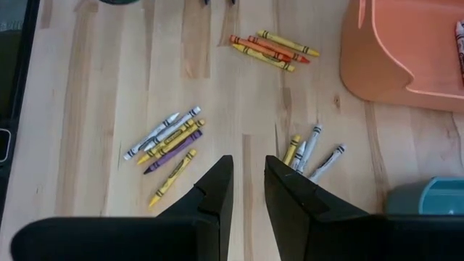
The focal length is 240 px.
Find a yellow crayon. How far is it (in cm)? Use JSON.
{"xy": [181, 167], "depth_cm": 30.4}
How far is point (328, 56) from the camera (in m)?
0.327
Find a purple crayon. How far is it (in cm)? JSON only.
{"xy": [184, 144], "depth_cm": 31.0}
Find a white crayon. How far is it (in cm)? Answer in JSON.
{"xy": [133, 151], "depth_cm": 31.1}
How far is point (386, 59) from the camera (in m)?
0.210
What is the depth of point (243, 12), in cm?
34.8
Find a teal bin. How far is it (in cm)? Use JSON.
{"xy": [432, 196], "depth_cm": 28.0}
